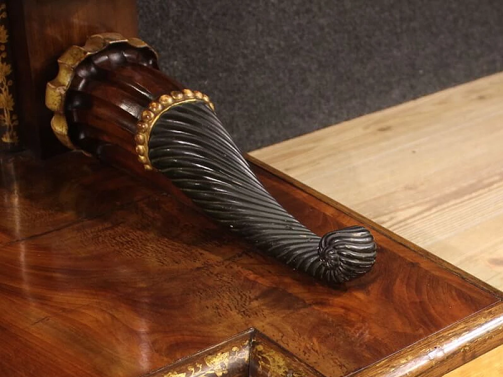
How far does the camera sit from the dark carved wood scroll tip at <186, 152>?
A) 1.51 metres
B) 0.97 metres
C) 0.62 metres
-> A
